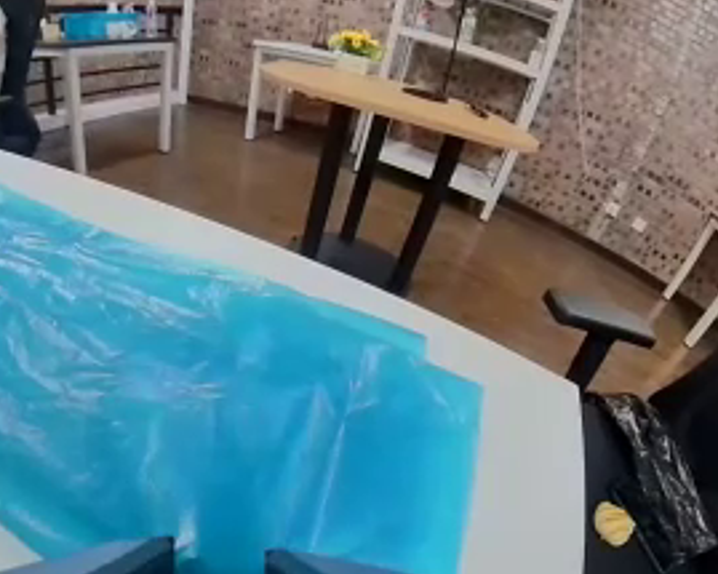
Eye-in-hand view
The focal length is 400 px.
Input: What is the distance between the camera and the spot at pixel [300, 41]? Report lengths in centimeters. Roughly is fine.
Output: roughly 335 cm
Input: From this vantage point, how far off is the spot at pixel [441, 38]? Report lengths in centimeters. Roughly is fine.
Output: roughly 255 cm
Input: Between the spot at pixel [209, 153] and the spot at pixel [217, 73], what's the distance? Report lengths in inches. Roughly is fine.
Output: roughly 64 in
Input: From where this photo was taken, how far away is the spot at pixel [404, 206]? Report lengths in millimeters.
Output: roughly 2719 mm
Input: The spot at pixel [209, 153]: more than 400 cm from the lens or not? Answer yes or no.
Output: no
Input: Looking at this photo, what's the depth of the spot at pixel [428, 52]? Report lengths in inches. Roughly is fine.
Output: roughly 123 in
